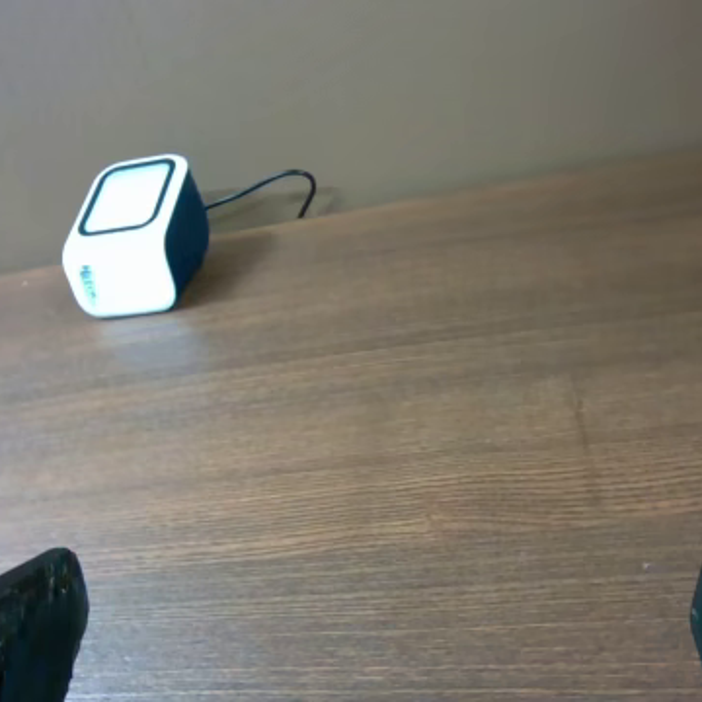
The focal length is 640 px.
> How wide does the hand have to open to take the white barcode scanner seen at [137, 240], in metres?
0.113 m.
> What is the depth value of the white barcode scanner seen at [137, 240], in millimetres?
475 mm.
